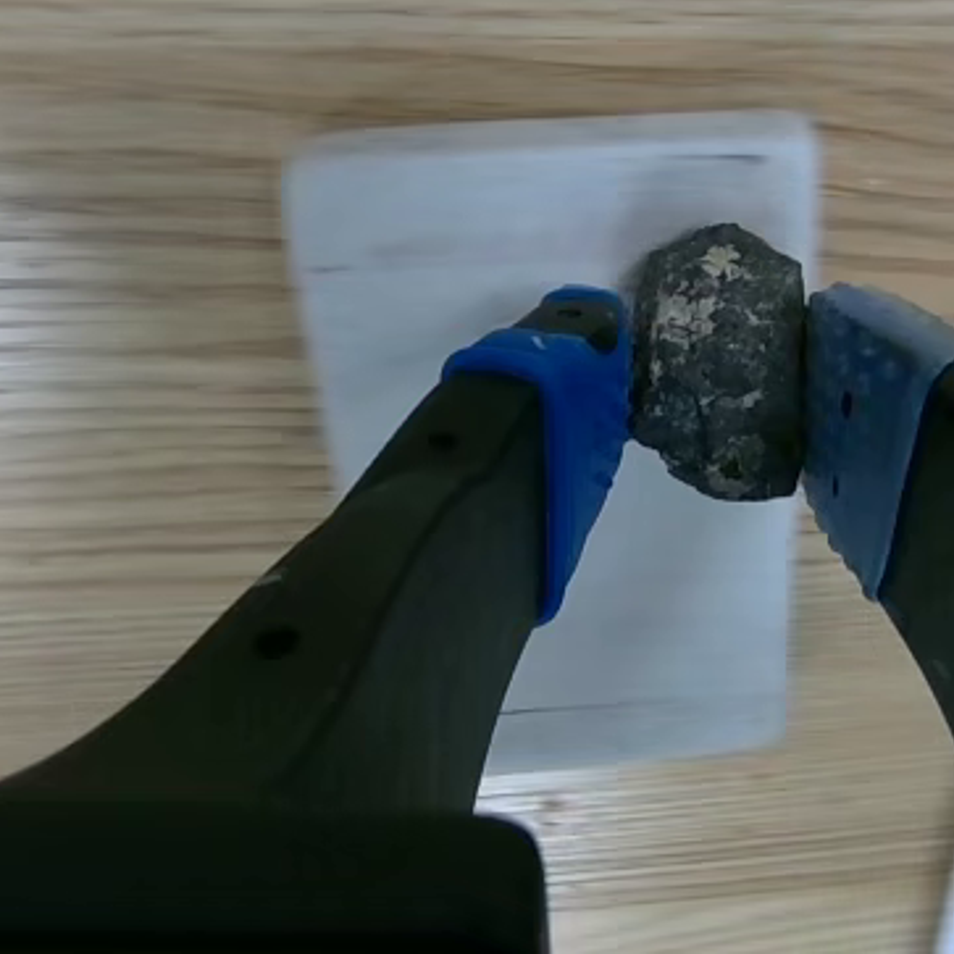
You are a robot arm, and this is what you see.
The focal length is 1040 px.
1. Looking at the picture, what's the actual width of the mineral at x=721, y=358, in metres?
0.021 metres
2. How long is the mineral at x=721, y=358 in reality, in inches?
1.4 inches
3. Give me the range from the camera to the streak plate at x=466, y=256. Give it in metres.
0.117 metres
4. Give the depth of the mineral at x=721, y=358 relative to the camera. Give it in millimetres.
128 millimetres
